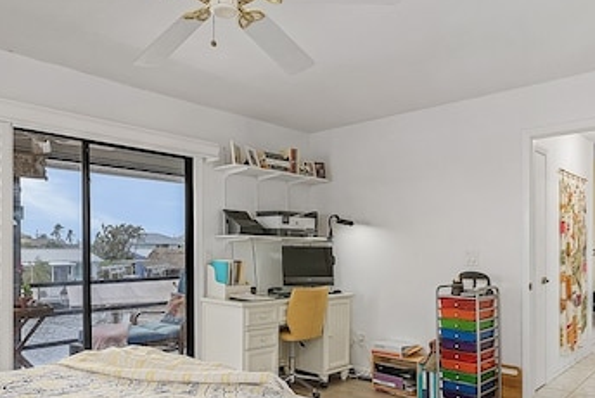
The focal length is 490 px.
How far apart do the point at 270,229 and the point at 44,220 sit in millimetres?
1839

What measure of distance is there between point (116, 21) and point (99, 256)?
1677 millimetres

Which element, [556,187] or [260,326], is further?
[556,187]

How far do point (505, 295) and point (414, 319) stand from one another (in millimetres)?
830

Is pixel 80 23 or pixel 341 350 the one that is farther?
pixel 341 350

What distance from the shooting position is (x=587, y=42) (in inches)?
118

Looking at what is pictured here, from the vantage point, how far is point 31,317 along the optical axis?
3.09 m

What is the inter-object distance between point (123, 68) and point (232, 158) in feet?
3.88

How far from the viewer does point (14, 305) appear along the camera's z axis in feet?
9.81

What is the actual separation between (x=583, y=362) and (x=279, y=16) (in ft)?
15.3

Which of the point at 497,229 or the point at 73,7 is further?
the point at 497,229

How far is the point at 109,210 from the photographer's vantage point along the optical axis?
362 cm

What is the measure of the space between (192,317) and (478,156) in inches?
104

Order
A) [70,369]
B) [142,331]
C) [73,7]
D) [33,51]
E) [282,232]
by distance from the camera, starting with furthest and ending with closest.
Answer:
[282,232] → [142,331] → [33,51] → [73,7] → [70,369]

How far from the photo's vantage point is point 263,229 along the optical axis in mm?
4317

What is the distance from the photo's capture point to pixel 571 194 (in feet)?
16.7

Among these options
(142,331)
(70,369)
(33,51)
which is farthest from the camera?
(142,331)

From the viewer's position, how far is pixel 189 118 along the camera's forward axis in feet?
13.3

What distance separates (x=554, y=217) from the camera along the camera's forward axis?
4.60 m

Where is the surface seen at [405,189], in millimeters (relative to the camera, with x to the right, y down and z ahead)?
(953, -58, 4391)

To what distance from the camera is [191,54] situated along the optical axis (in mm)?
3088

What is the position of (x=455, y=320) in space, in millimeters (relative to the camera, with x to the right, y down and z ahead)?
(1144, 898, 3468)

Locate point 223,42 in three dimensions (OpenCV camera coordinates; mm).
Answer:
(-425, -871, 2899)
